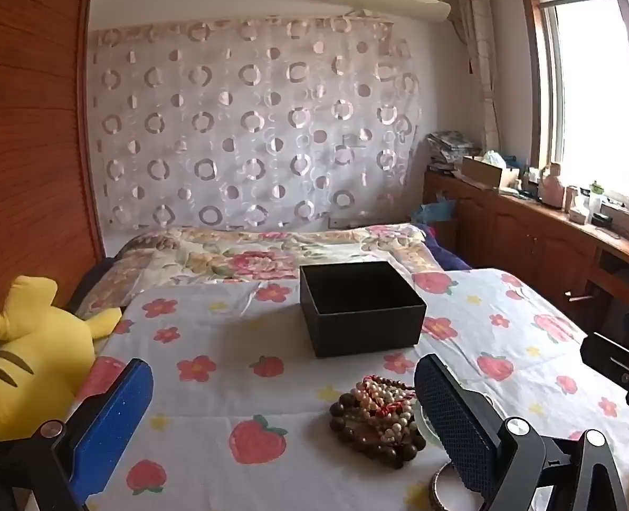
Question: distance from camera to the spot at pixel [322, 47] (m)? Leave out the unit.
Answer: 1.89

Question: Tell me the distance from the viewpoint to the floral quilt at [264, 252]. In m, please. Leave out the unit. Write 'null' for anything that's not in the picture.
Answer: 1.36

